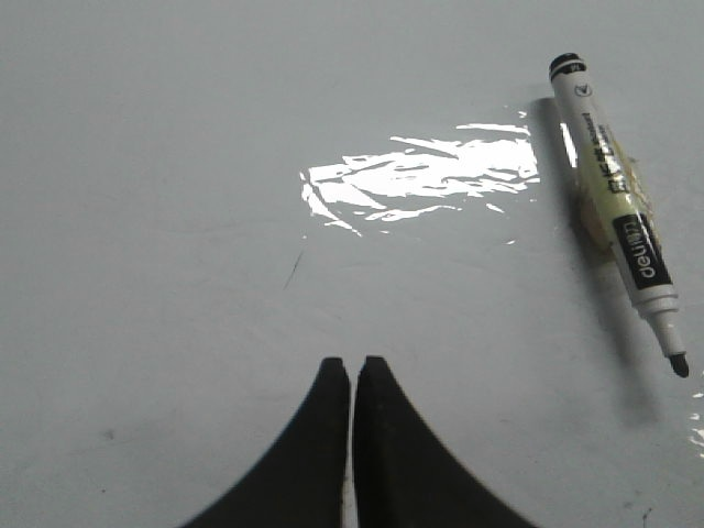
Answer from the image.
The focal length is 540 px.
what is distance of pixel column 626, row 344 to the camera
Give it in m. roughly 0.210 meters
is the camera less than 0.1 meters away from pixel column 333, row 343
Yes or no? no
